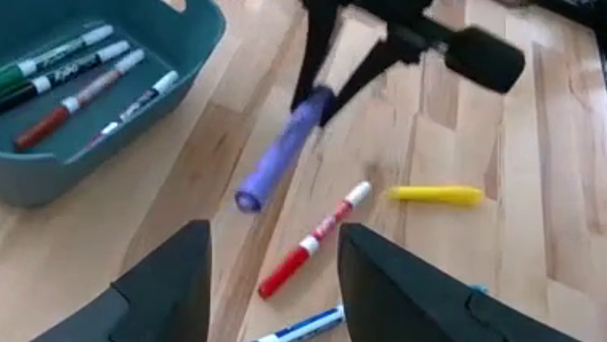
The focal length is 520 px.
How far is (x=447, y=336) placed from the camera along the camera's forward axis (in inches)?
2.67

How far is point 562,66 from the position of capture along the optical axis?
65.7cm

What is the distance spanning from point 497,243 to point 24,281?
0.360 metres

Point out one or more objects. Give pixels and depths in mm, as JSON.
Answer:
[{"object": "red marker", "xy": [310, 238], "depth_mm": 378}]

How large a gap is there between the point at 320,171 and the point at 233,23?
178 mm

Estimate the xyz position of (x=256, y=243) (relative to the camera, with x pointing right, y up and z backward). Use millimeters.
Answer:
(-35, -51, -369)

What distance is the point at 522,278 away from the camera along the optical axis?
439 mm

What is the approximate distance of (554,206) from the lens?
50.4 centimetres

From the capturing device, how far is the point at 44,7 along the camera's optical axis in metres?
0.382

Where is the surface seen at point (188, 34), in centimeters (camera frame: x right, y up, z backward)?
(-9.1, 10.8, -40.1)

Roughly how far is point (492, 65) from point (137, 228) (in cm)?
24.4

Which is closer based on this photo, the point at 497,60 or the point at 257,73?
the point at 497,60

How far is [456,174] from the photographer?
483mm

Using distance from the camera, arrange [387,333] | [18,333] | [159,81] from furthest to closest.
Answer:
[159,81]
[18,333]
[387,333]

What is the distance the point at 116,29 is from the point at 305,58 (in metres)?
0.188

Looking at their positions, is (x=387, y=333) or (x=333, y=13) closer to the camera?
(x=387, y=333)

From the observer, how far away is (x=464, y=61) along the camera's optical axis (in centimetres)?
31.7

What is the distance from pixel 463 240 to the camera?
1.446 feet
